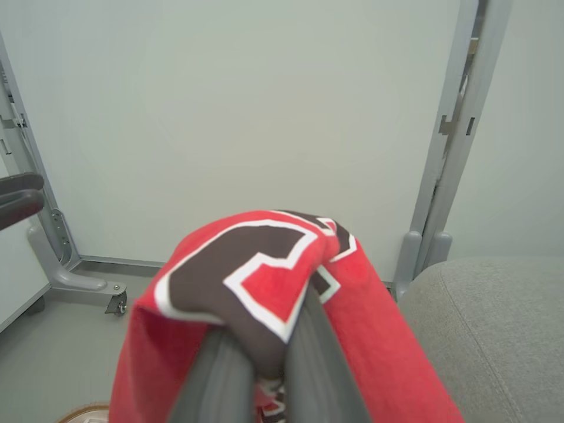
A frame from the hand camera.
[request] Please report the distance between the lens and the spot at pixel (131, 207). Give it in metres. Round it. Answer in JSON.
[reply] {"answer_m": 0.75}
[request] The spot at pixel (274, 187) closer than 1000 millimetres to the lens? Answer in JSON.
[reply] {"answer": true}
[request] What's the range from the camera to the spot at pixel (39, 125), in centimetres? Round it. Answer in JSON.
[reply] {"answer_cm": 67}
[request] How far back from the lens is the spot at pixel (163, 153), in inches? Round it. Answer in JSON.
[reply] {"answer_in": 27}
